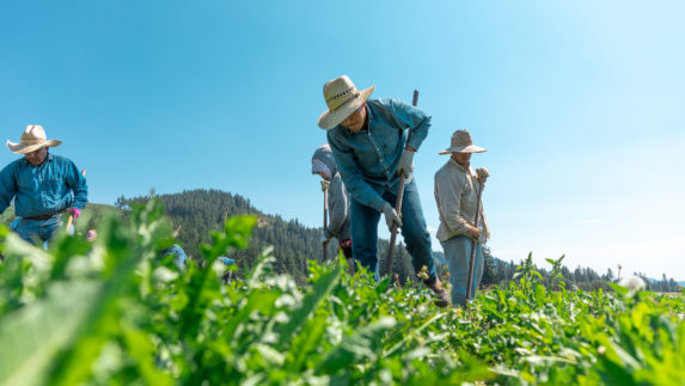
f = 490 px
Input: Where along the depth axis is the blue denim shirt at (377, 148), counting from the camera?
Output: Around 2.77 metres.
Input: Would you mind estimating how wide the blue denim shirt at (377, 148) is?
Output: My estimate is 0.52 metres.
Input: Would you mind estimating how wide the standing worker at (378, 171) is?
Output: Somewhere near 0.55 metres.
